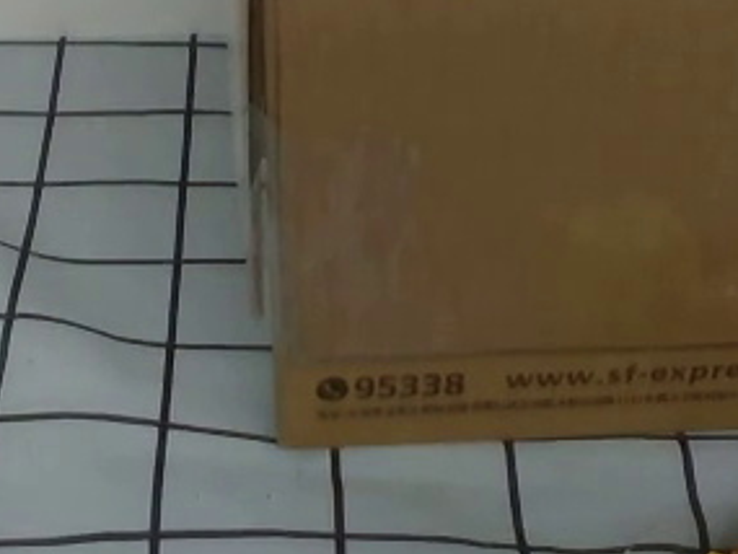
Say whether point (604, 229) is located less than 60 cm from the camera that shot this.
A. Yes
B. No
A. Yes

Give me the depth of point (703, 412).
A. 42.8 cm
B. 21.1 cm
A. 42.8 cm

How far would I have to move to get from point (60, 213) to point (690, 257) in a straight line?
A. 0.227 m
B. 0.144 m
A. 0.227 m

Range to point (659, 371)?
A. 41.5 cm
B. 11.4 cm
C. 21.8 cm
A. 41.5 cm

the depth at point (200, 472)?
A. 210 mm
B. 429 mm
B. 429 mm

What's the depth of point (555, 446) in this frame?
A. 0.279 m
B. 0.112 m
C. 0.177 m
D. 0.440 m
D. 0.440 m

